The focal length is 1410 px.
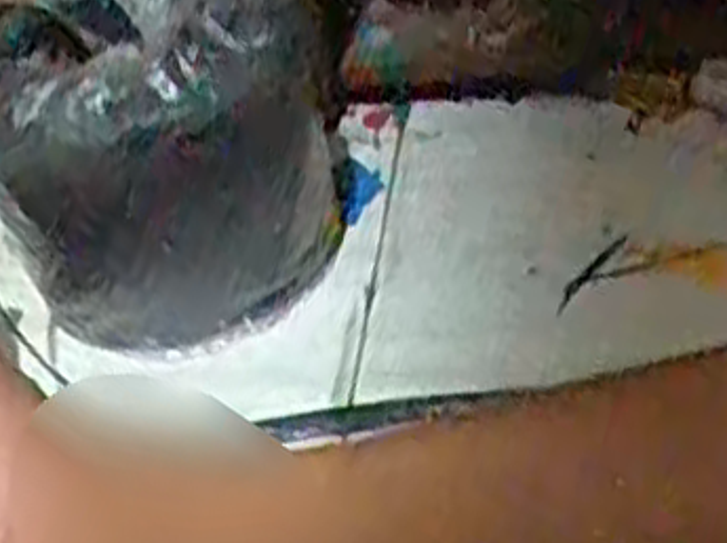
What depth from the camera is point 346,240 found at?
0.814 meters

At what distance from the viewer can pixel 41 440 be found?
641 mm

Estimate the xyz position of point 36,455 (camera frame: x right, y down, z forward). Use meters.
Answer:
(-0.144, 0.081, 0.634)

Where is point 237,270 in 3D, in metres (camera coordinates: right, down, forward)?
(-0.068, -0.001, 0.762)

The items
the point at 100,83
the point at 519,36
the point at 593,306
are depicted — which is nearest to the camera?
the point at 100,83

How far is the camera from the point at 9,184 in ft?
2.421

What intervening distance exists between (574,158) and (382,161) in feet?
0.392

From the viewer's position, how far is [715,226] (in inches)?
35.69

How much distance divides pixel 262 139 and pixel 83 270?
0.117m

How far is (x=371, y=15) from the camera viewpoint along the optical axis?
0.975 m

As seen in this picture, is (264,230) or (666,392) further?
(264,230)

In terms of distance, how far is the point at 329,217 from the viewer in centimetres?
80.8

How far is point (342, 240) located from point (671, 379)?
29.4 cm

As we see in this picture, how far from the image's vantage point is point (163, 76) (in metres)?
0.687

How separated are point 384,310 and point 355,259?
0.034 m

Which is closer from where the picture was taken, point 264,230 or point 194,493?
point 194,493

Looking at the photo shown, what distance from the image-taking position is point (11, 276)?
0.786 m

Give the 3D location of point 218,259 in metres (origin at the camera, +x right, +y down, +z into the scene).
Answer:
(-0.078, -0.006, 0.761)

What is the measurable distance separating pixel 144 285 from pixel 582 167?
0.274 m

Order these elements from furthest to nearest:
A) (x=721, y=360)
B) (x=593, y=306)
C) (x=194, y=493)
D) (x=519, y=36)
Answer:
(x=519, y=36), (x=593, y=306), (x=194, y=493), (x=721, y=360)

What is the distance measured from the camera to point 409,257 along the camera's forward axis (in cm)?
79.2

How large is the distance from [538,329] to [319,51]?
208 millimetres

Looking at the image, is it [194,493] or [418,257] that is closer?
[194,493]
